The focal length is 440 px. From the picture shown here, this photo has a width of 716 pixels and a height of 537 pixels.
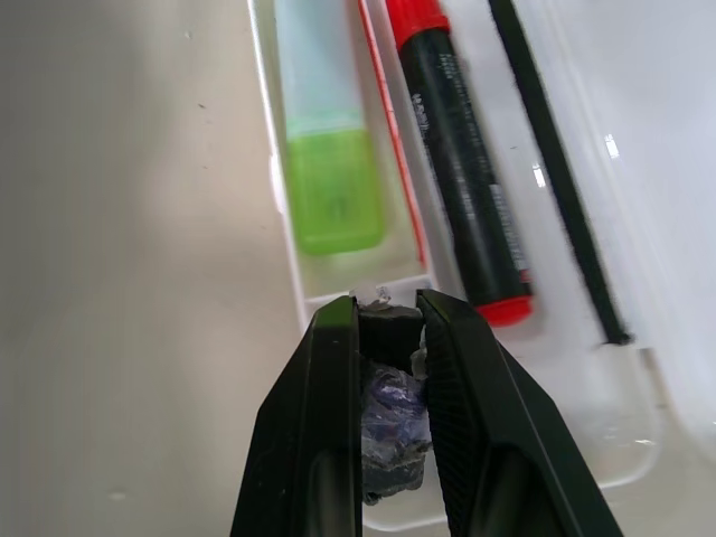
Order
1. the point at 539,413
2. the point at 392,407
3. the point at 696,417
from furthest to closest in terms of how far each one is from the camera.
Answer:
the point at 696,417
the point at 392,407
the point at 539,413

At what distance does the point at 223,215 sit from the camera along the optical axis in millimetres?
157

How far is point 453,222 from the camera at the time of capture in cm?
14.0

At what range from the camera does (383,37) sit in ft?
0.53

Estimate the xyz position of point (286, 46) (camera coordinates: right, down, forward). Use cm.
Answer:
(-2.4, -8.0, 15.9)

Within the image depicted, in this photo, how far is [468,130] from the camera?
14.3cm

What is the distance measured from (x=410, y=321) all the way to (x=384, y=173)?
7.5 cm

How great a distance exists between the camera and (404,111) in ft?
0.51

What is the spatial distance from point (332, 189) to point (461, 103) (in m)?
0.05

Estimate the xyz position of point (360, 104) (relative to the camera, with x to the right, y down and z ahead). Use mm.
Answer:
(3, -56, 151)

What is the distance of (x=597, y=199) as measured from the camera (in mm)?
142

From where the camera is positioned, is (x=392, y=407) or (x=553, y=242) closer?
(x=392, y=407)

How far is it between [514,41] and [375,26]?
0.05 meters

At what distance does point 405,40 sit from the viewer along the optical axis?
0.15 meters

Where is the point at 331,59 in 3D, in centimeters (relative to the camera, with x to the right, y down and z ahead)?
(-0.7, -7.5, 15.9)

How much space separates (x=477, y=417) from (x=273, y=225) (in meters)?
0.11

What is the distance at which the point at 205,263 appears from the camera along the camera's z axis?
0.15 meters

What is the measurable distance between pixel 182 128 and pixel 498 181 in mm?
116

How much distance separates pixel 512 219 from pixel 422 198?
30 mm

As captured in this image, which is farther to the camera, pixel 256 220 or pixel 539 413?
pixel 256 220

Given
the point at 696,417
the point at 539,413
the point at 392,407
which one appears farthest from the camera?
the point at 696,417

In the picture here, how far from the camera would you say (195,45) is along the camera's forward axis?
17.2cm
